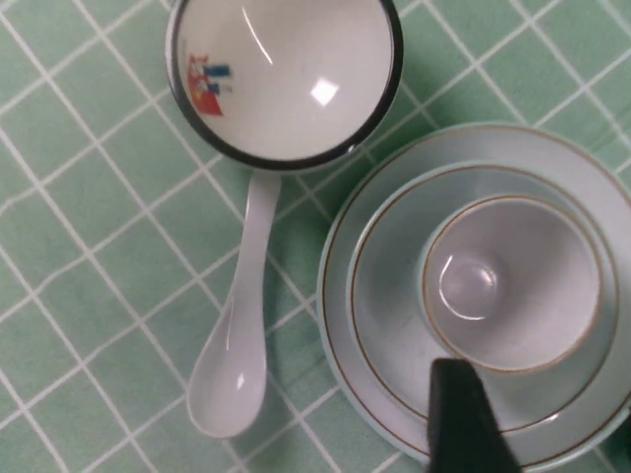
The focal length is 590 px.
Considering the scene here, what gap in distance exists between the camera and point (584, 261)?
12.20 inches

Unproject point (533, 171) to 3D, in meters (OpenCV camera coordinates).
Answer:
(0.117, -0.035, 0.318)

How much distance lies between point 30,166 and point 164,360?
0.133m

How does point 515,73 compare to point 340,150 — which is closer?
point 340,150

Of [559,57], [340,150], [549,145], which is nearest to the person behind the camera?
[340,150]

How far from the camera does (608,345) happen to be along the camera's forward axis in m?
0.306

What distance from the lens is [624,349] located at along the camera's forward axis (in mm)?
303

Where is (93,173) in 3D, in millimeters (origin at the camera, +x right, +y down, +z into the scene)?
(-125, -36, 341)

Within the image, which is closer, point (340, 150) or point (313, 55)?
point (340, 150)

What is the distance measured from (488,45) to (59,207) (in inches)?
10.15

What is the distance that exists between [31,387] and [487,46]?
0.316 metres

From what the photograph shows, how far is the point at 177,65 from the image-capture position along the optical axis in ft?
0.930

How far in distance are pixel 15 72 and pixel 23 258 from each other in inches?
4.18

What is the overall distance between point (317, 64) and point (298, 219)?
8.4 cm

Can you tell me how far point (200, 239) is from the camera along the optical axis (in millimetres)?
335

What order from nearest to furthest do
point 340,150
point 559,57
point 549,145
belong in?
point 340,150 < point 549,145 < point 559,57

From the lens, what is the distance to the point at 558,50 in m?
0.334

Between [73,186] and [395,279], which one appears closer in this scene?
[395,279]

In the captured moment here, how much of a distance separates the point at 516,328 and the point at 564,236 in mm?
55

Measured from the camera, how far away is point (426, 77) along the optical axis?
337mm

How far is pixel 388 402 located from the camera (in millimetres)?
308

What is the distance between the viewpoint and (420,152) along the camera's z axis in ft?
1.028

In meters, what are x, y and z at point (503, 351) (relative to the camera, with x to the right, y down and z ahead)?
(0.100, 0.061, 0.313)
